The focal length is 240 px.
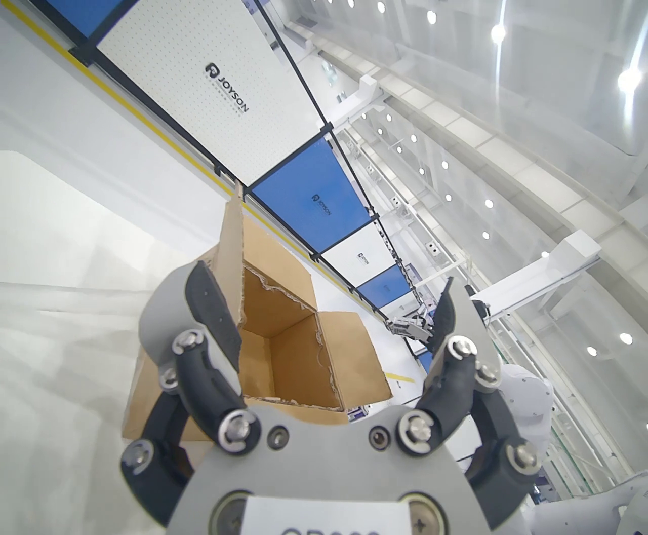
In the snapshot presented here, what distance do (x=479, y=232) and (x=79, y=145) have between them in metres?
7.653

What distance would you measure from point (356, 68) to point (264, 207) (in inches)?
256.83

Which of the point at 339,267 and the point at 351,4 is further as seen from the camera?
the point at 351,4

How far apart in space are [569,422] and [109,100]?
9.132 meters

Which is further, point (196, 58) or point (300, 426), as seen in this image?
point (196, 58)

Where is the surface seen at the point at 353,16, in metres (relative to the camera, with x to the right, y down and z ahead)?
(0.661, -6.893, 6.210)

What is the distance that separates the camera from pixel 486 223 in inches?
238.95

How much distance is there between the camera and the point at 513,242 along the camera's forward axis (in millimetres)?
5472

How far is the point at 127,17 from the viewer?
4.519 feet

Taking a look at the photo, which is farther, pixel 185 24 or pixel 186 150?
pixel 186 150

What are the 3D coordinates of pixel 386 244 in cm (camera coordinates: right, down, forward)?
(97.6, -39.4, 409.0)

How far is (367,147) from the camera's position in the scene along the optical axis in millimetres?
7348

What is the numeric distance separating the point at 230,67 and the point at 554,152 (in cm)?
558.3

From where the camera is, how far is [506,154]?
192.60 inches

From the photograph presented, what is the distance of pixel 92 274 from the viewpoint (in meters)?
0.347

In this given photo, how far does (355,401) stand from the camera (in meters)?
0.485

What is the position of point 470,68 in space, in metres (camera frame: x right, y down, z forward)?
(2.879, -4.049, 4.622)

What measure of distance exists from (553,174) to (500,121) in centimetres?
149.7

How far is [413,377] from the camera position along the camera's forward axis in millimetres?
5037

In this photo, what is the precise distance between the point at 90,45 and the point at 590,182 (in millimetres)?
6746

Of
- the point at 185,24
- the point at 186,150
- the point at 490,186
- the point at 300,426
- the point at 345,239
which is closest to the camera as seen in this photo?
the point at 300,426

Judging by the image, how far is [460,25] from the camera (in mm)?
4168

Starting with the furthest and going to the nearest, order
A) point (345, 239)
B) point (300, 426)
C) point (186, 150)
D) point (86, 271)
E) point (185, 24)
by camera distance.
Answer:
point (345, 239)
point (186, 150)
point (185, 24)
point (86, 271)
point (300, 426)
